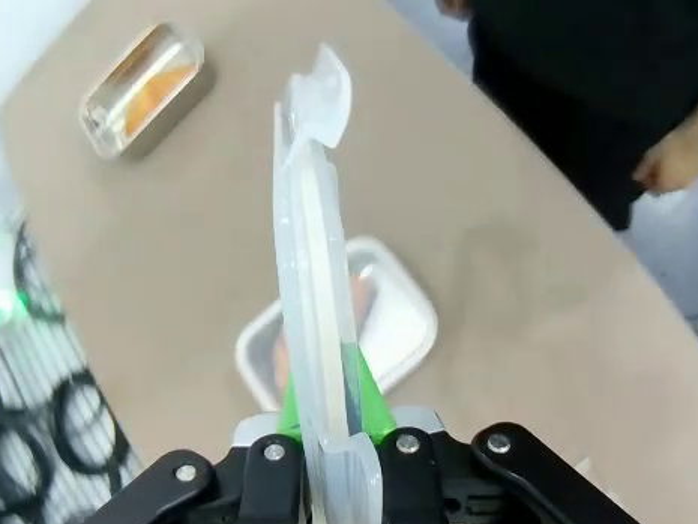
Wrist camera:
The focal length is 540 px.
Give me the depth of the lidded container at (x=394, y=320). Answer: 57.2 cm.
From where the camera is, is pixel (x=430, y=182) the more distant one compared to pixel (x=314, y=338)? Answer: Yes.
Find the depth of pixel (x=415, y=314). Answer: 56.8 cm.
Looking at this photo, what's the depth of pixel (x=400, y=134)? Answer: 62.1 cm.
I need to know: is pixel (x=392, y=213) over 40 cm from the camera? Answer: Yes.
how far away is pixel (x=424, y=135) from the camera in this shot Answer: 61.3 cm.
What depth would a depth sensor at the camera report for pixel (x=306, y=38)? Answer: 69.2 cm.
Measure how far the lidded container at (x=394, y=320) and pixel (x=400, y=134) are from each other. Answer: 21.6 cm.
